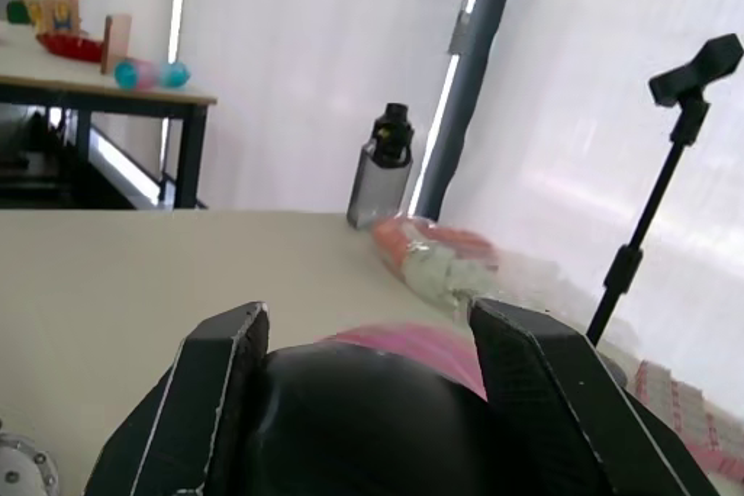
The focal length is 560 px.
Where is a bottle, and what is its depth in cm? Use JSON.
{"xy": [380, 166], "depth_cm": 91.7}
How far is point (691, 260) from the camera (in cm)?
77.9
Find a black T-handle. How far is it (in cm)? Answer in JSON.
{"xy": [348, 477], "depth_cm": 6.3}
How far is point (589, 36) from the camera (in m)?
0.888
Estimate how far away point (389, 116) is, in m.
0.917
